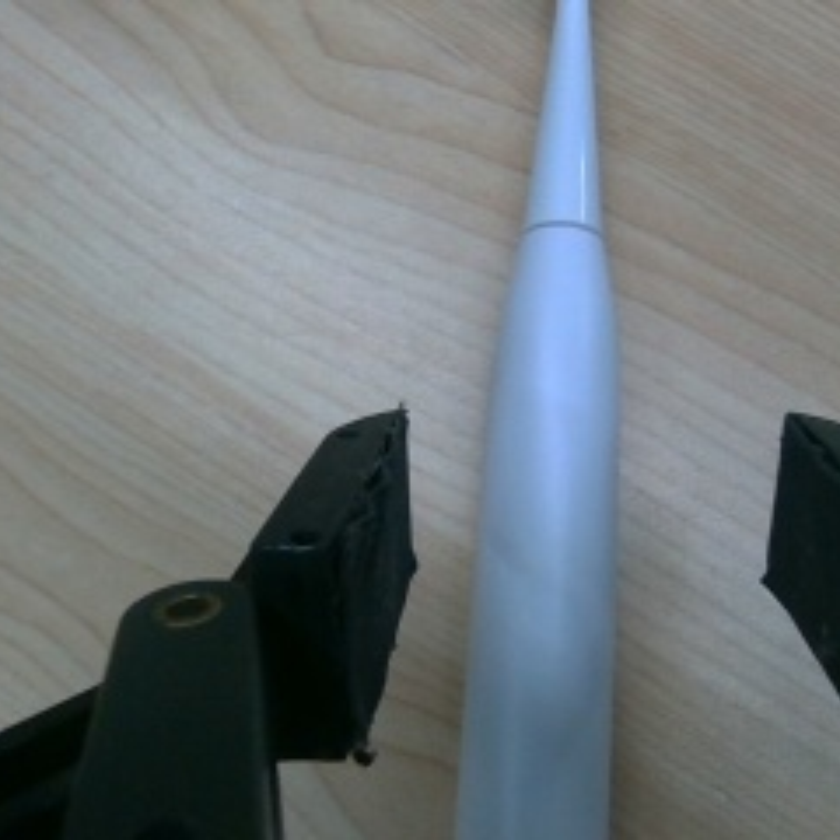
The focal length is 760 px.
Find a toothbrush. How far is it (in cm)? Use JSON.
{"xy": [537, 733], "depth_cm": 9.8}
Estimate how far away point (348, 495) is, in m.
0.078
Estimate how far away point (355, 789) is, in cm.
13.7
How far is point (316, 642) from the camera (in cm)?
7.1
